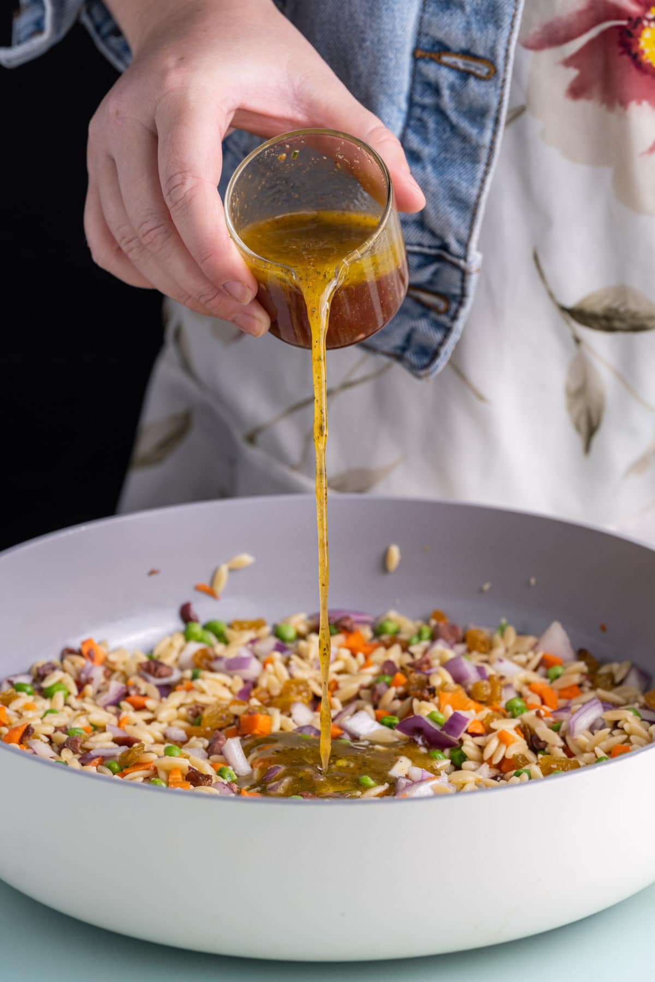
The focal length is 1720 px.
Estimate the distance between the camera and the small glass measuring cup at 321,193. Answer: 567 millimeters.
What's the z-distance of the spot at pixel 234,826 from the camera? Answer: 454 millimeters.
What distance is the spot at pixel 575,84 from the camera at? Answer: 684 millimeters.
